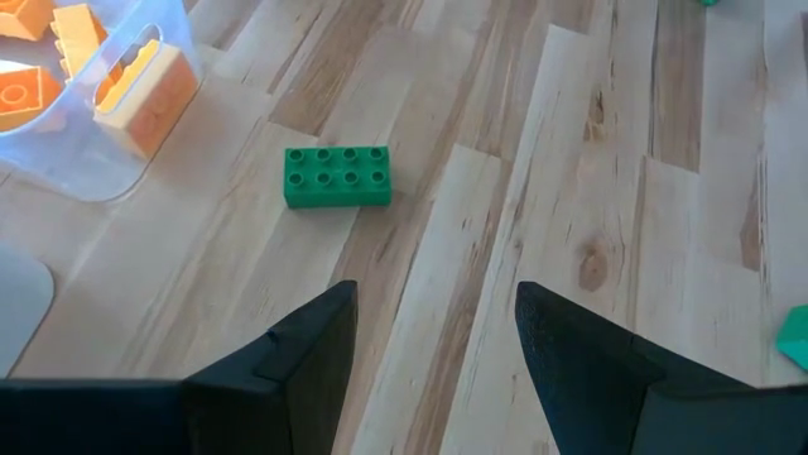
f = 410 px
Input: Which direction, right or left, in the image should the orange block @ (29, 86) be carried to place it onto the green block @ (335, 176)?
Output: right
Input: Shove the orange block @ (29, 86) away from the green block @ (335, 176): does it go left or right in this picture?
Output: left
